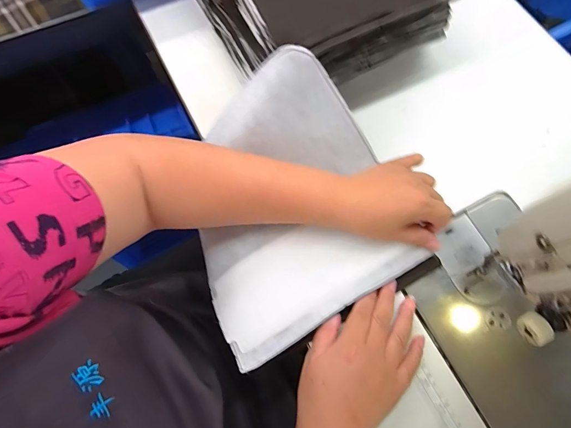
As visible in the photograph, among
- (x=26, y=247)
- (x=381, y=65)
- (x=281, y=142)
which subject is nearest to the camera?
(x=26, y=247)

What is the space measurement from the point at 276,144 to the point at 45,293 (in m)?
0.245

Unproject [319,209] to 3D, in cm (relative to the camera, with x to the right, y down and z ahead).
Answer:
(3.5, -0.5, 33.1)

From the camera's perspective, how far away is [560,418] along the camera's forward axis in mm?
337

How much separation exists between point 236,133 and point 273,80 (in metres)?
0.070

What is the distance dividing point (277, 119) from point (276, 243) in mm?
135

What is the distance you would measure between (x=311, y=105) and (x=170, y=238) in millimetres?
464

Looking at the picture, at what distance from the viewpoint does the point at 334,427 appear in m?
0.283

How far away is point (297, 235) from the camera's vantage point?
0.366 meters

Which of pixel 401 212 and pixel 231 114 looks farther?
pixel 231 114

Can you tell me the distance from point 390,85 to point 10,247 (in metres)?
0.448

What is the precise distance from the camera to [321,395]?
289mm

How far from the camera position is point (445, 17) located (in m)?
0.406

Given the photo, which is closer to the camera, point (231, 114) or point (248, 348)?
point (248, 348)

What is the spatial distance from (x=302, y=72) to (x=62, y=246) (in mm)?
262

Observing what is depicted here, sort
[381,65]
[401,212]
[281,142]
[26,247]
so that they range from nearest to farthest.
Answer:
[26,247] → [401,212] → [281,142] → [381,65]

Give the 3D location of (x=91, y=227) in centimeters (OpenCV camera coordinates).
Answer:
(-14.7, 1.0, 25.3)

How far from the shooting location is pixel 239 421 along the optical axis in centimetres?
38.3

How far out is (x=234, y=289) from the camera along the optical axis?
0.361 meters

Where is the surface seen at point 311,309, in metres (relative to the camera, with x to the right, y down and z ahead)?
(0.027, 0.099, 0.343)

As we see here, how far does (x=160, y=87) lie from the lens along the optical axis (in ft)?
2.487

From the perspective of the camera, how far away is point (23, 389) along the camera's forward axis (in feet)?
0.605
